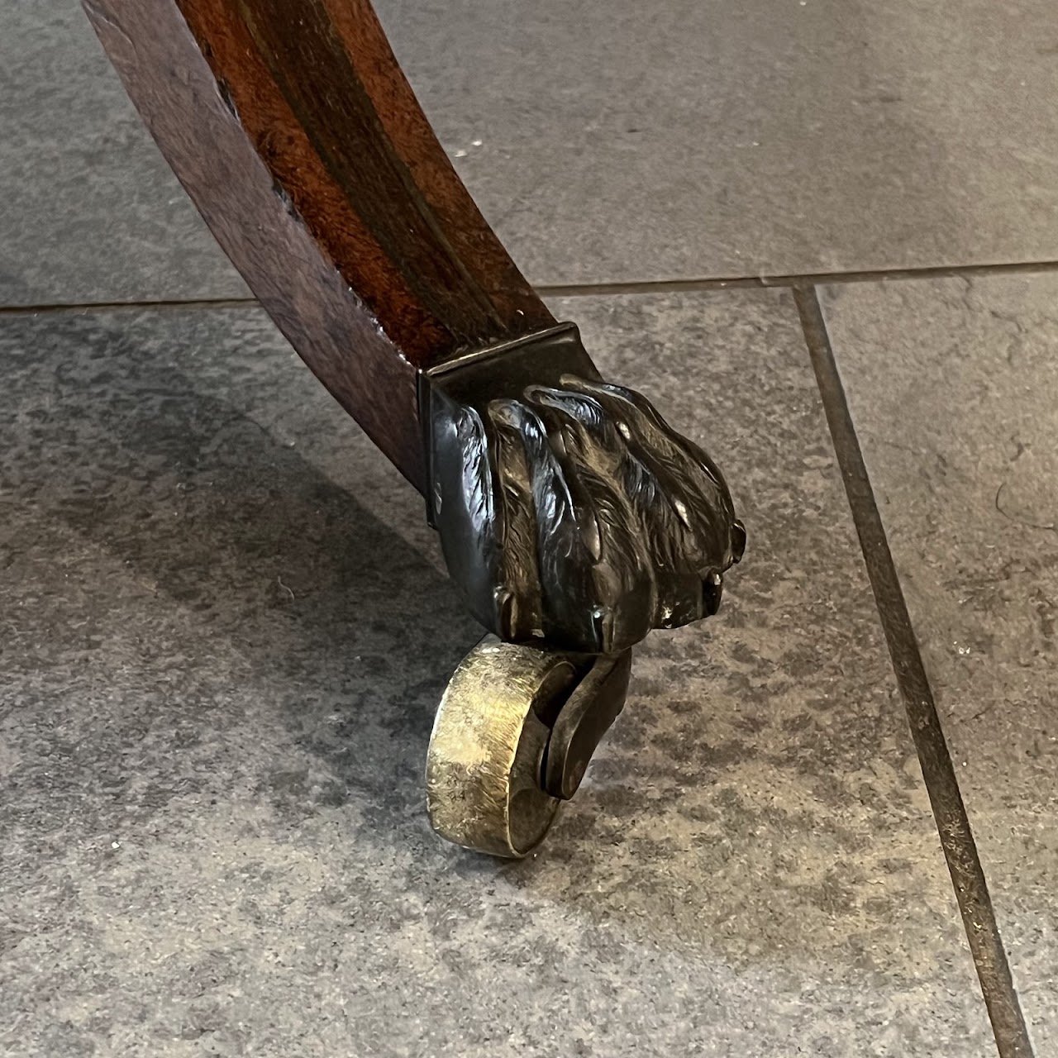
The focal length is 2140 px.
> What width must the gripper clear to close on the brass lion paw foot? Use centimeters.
5.2 centimetres
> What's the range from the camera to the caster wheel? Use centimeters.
40.3 centimetres
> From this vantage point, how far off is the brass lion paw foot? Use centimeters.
39.5 centimetres
